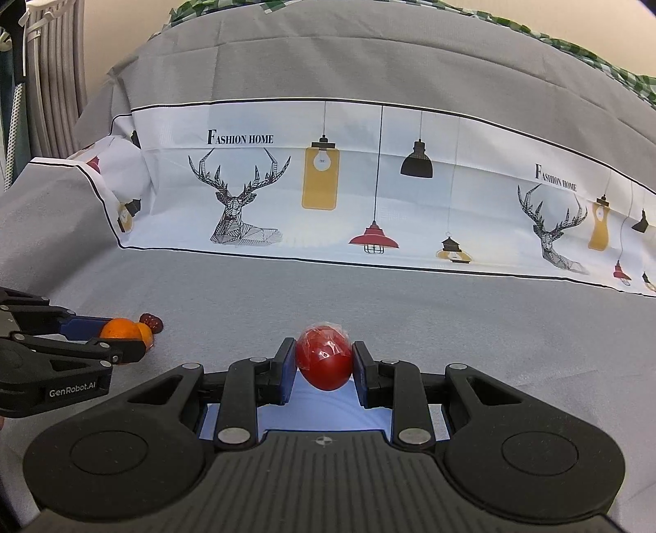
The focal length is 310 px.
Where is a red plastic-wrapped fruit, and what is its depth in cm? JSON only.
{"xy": [324, 358], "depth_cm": 12.7}
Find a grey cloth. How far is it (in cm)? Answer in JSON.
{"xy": [577, 347], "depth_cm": 32.3}
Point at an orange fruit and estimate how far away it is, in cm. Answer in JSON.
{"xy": [119, 328], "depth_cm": 19.4}
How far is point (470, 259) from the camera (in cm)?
47.7
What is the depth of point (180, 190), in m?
0.534
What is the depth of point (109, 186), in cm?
42.0
